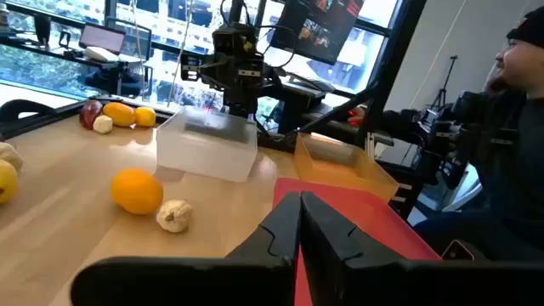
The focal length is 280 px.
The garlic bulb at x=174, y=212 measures 40mm across.
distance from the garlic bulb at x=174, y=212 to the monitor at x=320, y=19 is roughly 1039mm
